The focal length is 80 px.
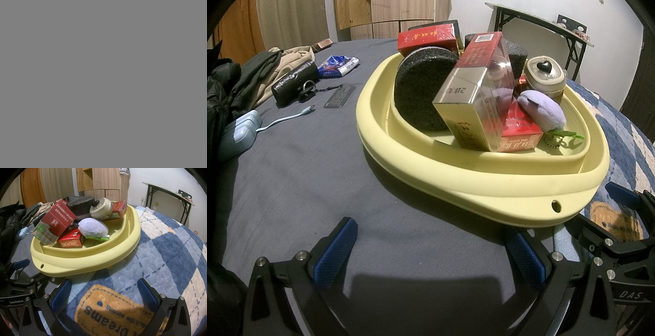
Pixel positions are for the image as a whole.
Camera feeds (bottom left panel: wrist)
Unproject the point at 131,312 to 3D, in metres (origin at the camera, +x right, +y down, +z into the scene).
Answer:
(0.033, 0.071, 0.076)

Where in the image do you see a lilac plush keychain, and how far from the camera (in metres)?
(92,227), 0.128 metres

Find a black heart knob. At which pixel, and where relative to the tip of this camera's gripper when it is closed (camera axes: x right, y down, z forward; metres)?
(95,203), offset (-0.018, -0.137, 0.000)

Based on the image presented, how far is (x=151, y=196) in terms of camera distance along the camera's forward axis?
1205 millimetres

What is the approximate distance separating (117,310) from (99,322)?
0.090 ft

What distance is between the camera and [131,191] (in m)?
1.459

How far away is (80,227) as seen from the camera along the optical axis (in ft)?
0.424

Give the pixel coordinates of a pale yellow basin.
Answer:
(84, 258)

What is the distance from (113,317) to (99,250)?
0.091 metres

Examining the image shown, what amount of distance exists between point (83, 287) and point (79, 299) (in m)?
0.018

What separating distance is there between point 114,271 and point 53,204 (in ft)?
2.117

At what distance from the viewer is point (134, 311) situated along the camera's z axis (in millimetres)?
76

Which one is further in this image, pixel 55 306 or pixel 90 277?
pixel 90 277

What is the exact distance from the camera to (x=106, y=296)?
0.304 feet

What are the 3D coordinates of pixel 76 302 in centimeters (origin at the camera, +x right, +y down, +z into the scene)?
(-3.8, 6.2, 8.8)

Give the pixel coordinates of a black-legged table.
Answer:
(168,192)

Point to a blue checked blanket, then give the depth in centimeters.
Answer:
(168, 258), 11.5 centimeters

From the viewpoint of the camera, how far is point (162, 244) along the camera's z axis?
136 mm

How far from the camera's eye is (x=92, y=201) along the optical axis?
144 millimetres

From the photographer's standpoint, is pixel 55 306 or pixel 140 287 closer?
pixel 55 306

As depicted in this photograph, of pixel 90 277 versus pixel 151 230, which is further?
pixel 151 230

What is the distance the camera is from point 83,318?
0.240ft
